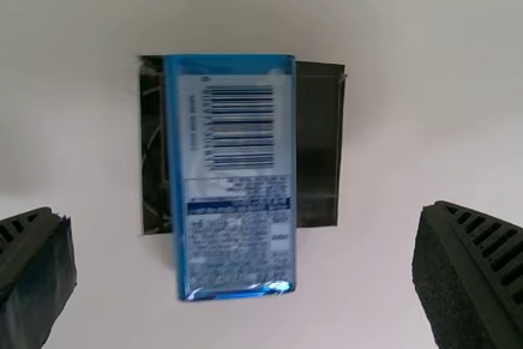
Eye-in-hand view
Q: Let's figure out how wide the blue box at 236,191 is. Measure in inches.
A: Roughly 1.5 inches
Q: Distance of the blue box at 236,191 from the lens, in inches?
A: Roughly 5.6 inches
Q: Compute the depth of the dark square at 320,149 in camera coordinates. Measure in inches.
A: Roughly 6.6 inches
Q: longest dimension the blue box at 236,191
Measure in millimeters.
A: Roughly 75 millimeters
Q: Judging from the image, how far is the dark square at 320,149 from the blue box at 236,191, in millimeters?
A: Roughly 40 millimeters
